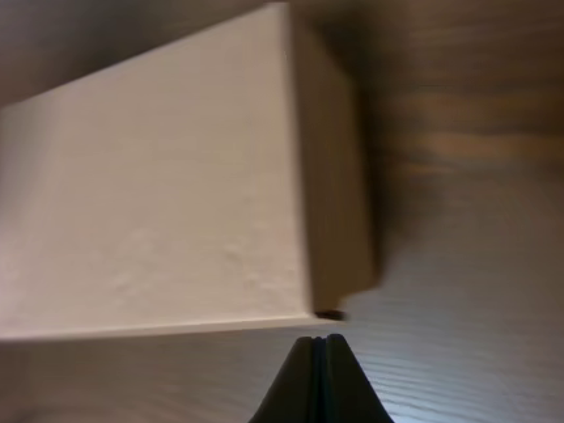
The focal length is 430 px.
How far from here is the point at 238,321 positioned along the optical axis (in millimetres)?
171

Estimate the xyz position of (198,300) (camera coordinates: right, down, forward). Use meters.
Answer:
(-0.034, 0.037, 0.180)

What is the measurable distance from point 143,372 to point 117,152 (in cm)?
19.1

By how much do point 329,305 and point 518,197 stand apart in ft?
0.414

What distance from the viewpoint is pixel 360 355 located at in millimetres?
253

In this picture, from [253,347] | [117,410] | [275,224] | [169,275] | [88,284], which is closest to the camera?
[275,224]

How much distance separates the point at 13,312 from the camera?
0.764 ft

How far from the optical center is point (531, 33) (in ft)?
0.729

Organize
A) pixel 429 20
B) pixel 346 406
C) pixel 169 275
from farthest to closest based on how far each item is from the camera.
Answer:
pixel 429 20 → pixel 169 275 → pixel 346 406

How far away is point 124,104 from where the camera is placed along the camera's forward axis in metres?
0.215

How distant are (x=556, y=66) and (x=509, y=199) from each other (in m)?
0.077

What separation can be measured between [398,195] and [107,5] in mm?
310

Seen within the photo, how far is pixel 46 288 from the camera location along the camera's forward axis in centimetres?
22.4

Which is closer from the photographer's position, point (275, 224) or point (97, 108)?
point (275, 224)

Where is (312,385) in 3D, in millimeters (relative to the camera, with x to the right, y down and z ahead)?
(5, 30, 72)

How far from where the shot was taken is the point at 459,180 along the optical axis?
0.768 ft

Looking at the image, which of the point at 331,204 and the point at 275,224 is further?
the point at 331,204

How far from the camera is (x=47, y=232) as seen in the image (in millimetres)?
229

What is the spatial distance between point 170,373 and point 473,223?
0.235 m

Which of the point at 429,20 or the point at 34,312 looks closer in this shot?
the point at 34,312

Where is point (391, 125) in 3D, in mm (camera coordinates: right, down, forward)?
(68, -53, 255)

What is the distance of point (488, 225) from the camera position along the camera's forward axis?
225 mm

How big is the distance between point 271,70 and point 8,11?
40.9 centimetres
